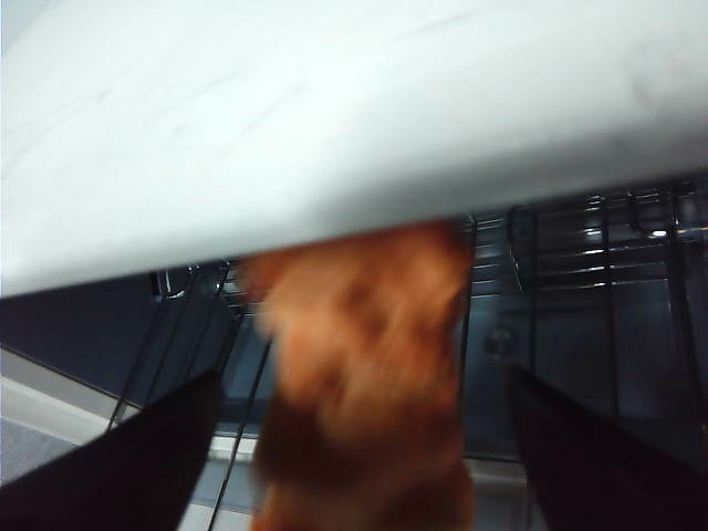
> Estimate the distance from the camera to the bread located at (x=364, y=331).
95 millimeters.
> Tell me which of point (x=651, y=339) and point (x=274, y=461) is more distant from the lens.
Point (x=651, y=339).
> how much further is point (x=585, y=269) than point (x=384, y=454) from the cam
133 millimeters.
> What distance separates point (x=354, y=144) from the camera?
51 millimeters.
